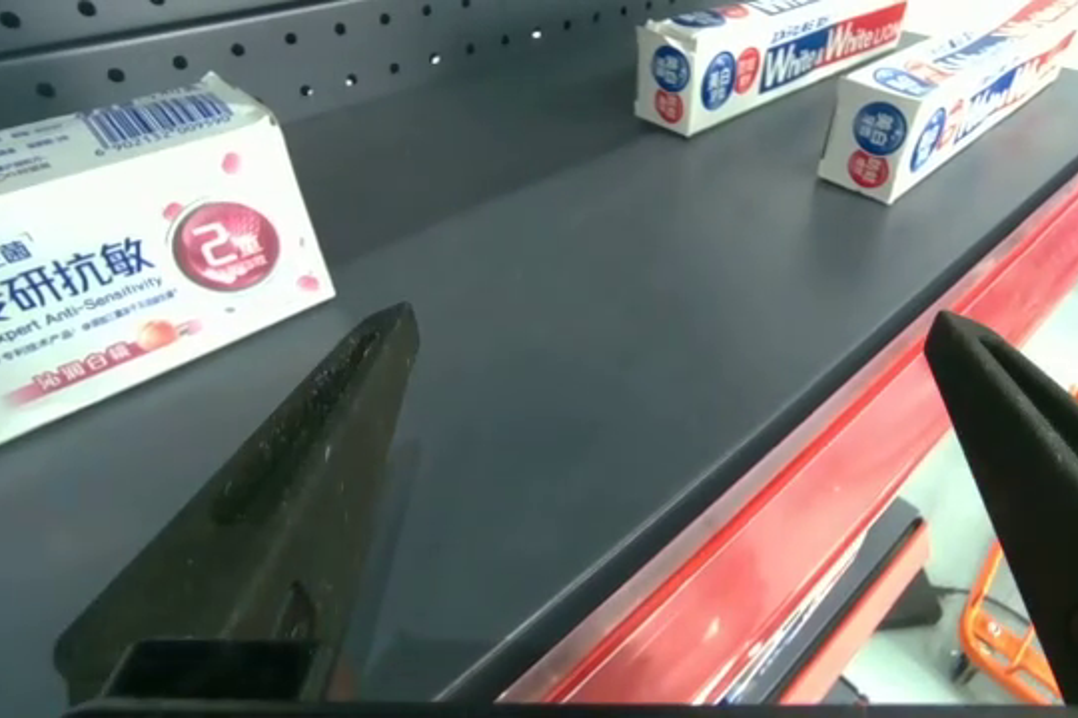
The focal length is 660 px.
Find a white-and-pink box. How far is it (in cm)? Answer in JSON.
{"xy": [120, 238], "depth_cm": 18.1}
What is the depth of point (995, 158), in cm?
30.8
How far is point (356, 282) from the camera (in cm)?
24.2
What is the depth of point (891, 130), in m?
0.262
